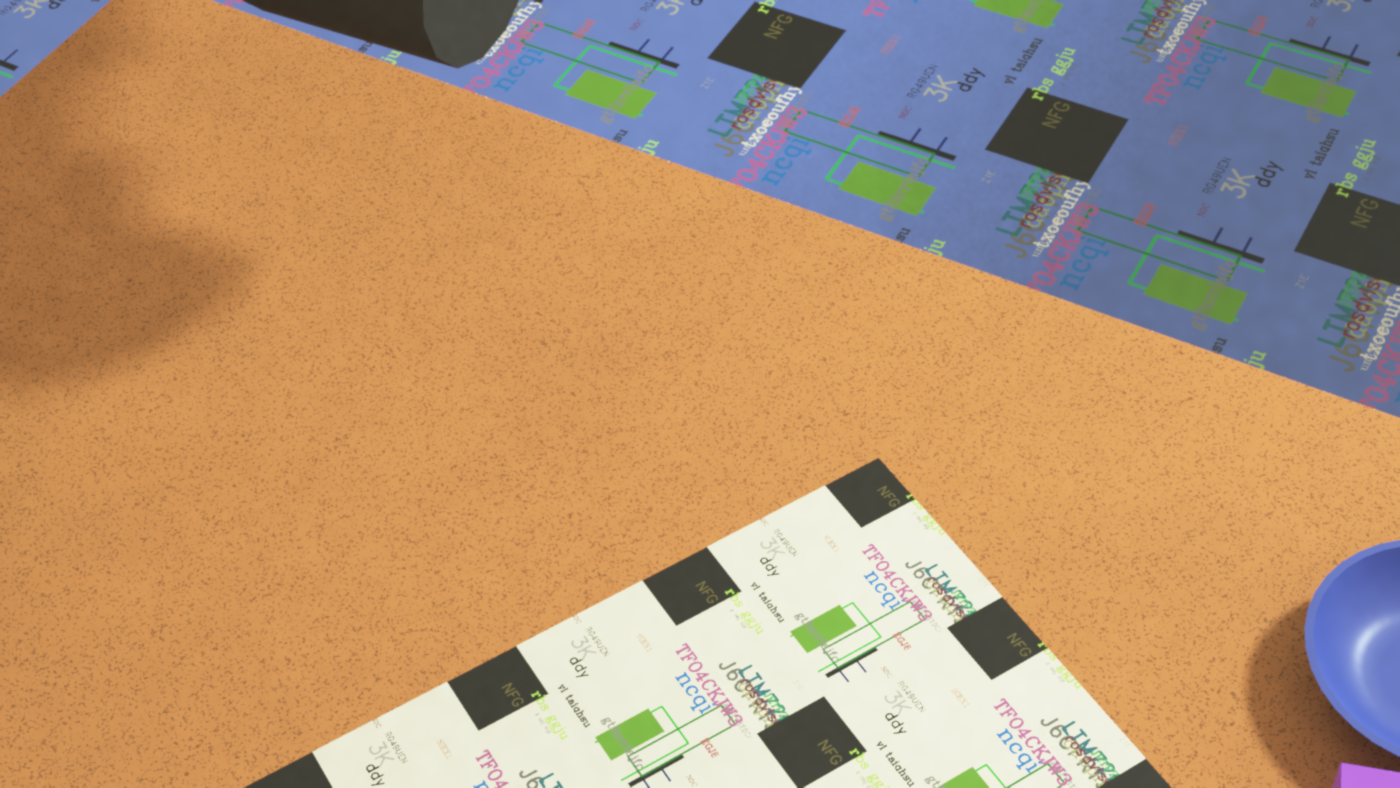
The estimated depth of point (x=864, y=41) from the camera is 216.7 cm.
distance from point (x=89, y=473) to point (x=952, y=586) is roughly 34.8 cm
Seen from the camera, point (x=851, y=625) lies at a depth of 78.1 cm.
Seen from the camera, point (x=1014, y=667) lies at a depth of 76.5 cm.
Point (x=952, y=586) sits 79.0 cm from the camera.
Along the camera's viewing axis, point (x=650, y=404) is 85.7 cm out.
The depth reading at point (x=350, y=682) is 77.5 cm.
